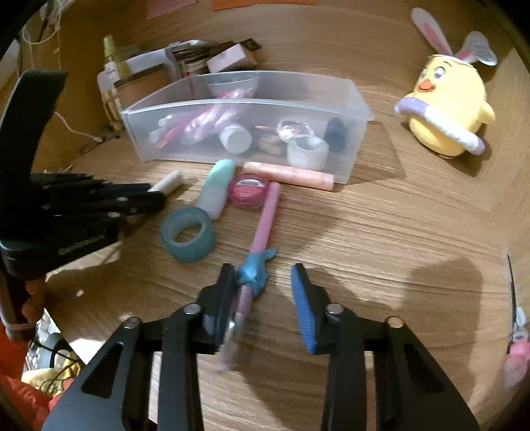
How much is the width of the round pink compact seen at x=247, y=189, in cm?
3.4 centimeters
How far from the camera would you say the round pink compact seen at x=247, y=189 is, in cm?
16.8 centimeters
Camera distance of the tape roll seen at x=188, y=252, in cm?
13.0 centimeters
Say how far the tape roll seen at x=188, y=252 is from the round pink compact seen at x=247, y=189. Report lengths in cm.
7.1 centimeters
